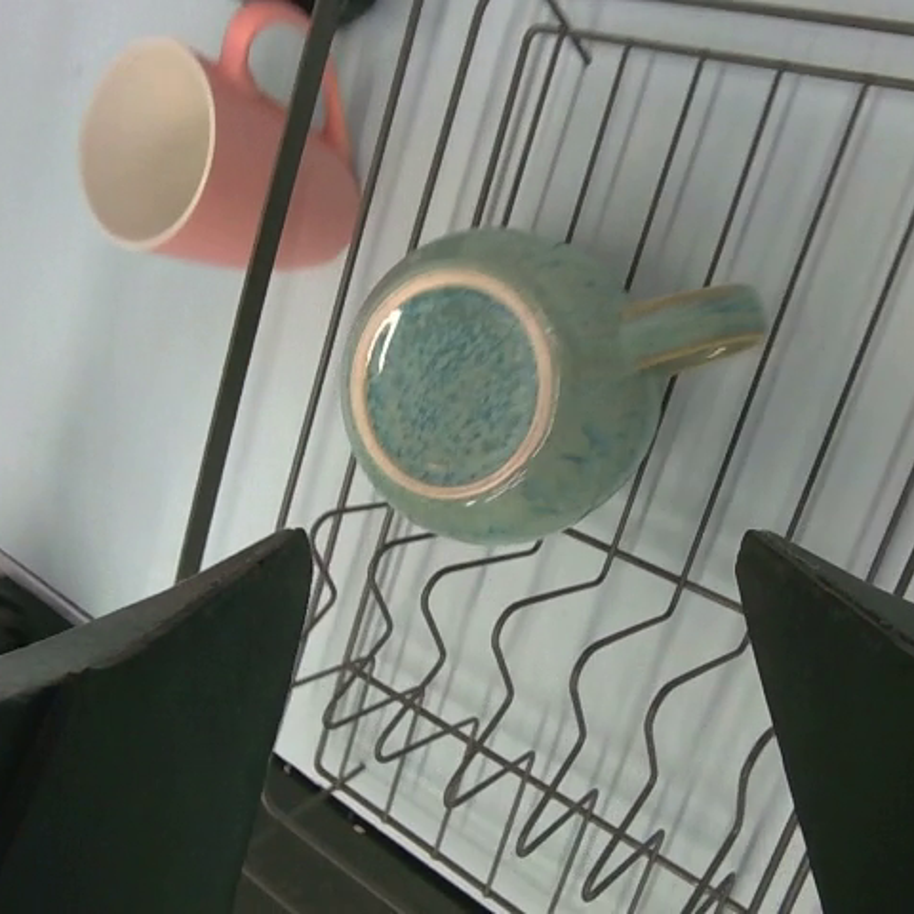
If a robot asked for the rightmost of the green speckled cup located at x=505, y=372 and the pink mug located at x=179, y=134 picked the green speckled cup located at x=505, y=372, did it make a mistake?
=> No
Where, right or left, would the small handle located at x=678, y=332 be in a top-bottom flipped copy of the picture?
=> Right
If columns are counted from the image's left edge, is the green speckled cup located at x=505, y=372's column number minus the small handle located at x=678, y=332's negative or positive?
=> Negative
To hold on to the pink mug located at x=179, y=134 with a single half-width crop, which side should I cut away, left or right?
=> Right
